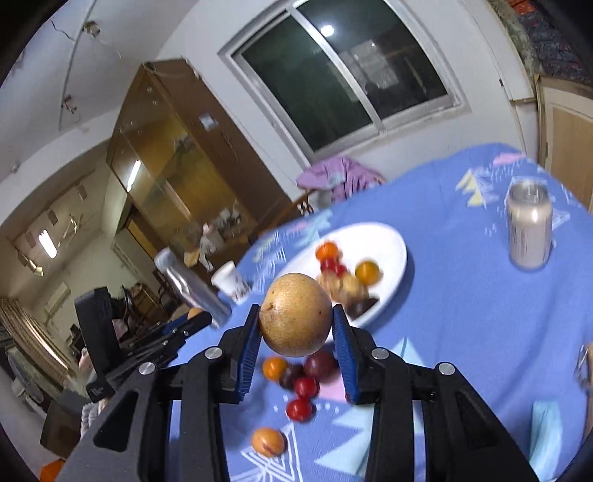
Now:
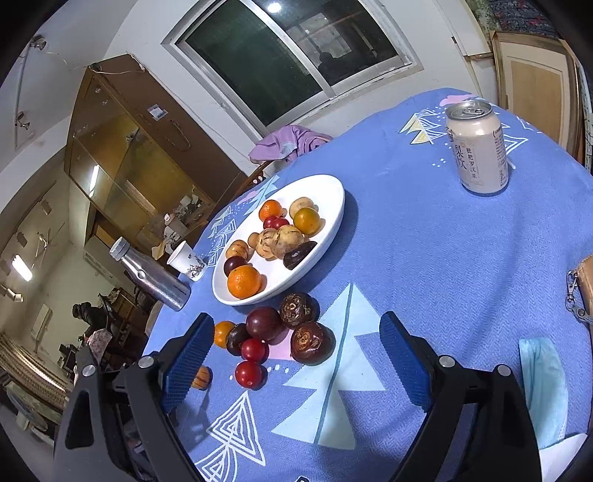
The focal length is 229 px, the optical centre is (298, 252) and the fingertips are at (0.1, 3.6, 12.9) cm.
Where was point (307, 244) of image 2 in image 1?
[369, 298]
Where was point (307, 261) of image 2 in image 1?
[370, 316]
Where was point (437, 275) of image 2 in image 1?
[479, 340]
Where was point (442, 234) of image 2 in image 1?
[488, 304]
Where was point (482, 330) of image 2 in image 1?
[508, 392]
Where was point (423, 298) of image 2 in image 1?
[465, 358]
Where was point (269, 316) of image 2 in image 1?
[327, 360]
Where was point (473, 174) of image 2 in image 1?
[521, 252]
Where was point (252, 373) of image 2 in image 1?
[304, 409]
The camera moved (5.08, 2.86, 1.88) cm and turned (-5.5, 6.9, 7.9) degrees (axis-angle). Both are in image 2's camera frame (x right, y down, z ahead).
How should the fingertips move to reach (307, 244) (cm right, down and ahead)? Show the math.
Match in image 1: (369, 298)
Lens distortion: too large to triangulate
Depth by eye ~ 25.6 cm
Right of the camera = (x - centre x) * depth / focal length = (307 - 298) * 25.6 / 229 = 1.0 cm
Down from the camera = (y - centre y) * depth / focal length = (244 - 252) * 25.6 / 229 = -0.9 cm
Offset = (right, down, depth) - fingertips = (1.0, -0.9, 25.6) - (0.1, 3.6, 12.9) = (0.9, -4.5, 12.7) cm
Between the fingers? no
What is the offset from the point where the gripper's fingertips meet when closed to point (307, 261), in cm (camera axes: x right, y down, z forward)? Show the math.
Match in image 1: (370, 316)
Lens distortion: too large to triangulate
Depth by eye ~ 24.2 cm
Right of the camera = (x - centre x) * depth / focal length = (307 - 298) * 24.2 / 229 = 1.0 cm
Down from the camera = (y - centre y) * depth / focal length = (261 - 252) * 24.2 / 229 = 1.0 cm
Offset = (right, down, depth) - fingertips = (1.0, 1.0, 24.2) - (0.1, 3.6, 12.9) = (0.9, -2.6, 11.3) cm
Between the fingers? no
